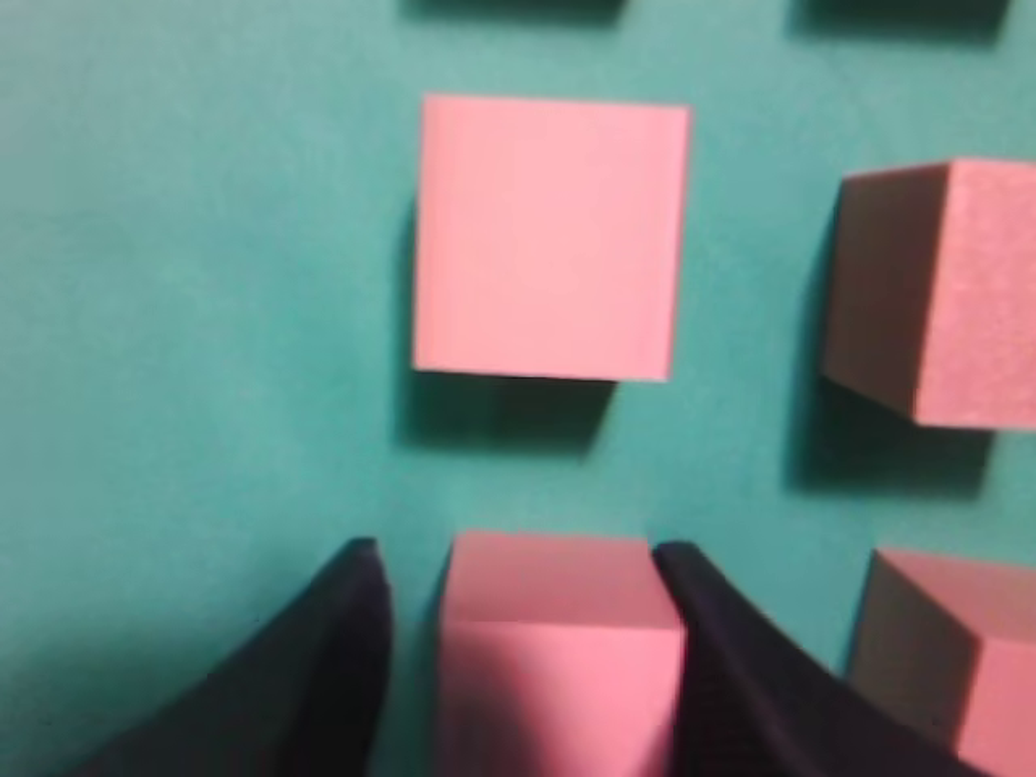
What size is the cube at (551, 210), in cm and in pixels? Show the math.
Physical size: about 3.0 cm
Endpoints: (543, 375), (557, 102)
Size in pixels = sqrt((557 - 543)^2 + (375 - 102)^2) = 273 px
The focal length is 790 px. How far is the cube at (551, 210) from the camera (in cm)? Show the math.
Distance from the camera = focal length * physical size / size in pixels = 790 * 3.0 / 273 = 8.7 cm
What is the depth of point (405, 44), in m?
0.113
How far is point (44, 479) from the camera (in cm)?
12.2
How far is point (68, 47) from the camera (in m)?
0.113
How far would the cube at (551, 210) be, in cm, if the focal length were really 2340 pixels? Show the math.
Distance from the camera = focal length * physical size / size in pixels = 2340 * 3.0 / 273 = 25.7 cm
